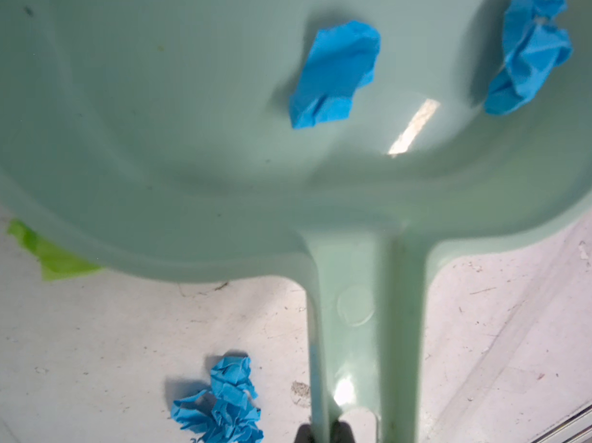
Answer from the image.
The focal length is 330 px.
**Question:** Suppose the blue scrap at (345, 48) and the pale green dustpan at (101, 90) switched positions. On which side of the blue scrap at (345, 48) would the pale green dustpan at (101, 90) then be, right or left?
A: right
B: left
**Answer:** A

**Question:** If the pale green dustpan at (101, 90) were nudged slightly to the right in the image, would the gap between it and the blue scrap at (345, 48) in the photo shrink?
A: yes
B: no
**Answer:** A

